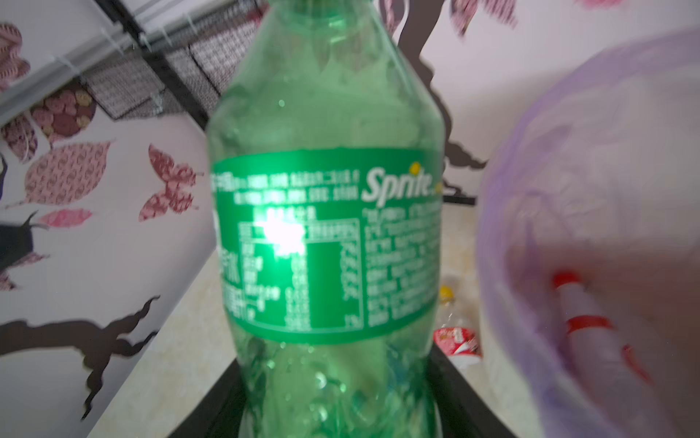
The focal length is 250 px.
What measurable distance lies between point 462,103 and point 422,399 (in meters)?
0.449

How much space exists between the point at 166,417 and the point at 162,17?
71.7 cm

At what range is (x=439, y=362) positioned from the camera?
62mm

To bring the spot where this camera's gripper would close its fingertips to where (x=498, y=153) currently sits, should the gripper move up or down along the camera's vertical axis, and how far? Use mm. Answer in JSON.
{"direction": "up", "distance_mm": 87}

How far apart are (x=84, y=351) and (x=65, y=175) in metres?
0.353

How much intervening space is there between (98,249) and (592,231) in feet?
2.799

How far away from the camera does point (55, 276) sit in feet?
1.577

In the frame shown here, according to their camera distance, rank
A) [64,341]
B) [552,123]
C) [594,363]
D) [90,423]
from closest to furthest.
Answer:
[552,123] < [594,363] < [64,341] < [90,423]

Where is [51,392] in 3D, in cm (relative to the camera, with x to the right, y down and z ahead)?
(-57.7, 34.6, 49.1)

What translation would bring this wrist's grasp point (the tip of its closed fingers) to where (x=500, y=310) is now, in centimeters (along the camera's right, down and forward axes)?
(8.5, -0.1, 3.3)

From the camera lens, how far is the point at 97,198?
0.520 metres

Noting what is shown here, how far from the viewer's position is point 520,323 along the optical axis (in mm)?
117

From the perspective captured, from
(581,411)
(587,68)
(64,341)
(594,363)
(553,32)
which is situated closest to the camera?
(581,411)

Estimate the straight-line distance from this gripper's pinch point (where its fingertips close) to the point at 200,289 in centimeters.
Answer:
64.4

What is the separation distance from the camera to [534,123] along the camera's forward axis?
178mm

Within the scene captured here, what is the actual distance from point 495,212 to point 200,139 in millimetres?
752

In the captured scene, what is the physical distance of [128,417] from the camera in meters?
0.481

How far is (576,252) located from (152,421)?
74.2cm

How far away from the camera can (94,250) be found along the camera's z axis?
525mm

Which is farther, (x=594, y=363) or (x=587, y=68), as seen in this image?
(x=594, y=363)

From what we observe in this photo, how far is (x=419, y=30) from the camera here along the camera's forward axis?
14.06 inches

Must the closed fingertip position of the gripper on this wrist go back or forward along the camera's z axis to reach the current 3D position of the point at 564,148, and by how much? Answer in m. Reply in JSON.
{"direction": "forward", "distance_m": 0.121}

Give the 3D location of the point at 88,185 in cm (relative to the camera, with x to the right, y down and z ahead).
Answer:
(-52.0, -4.3, 50.7)

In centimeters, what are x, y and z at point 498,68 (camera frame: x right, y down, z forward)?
(23.2, -19.0, 35.6)

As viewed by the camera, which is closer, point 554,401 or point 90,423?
point 554,401

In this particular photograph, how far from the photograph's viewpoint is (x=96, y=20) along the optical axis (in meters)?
0.485

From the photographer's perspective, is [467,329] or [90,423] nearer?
[467,329]
